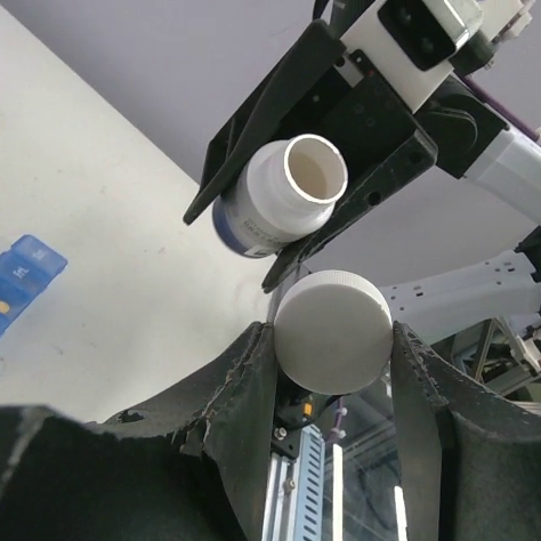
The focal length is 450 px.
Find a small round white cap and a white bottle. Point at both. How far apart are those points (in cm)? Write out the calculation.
Small round white cap: at (332, 324), depth: about 13.6 cm
White bottle: at (290, 187), depth: about 20.4 cm
Offset in the image plane: about 5.9 cm
Depth offset = 20.4 - 13.6 = 6.8 cm
Total distance = sqrt(offset in the image plane^2 + depth offset^2) = sqrt(5.9^2 + 6.8^2) = 9.0 cm
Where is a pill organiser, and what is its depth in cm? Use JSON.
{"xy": [18, 274], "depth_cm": 34.5}
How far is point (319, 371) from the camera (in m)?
0.14
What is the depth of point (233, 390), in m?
0.09
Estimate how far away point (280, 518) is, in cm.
43.6
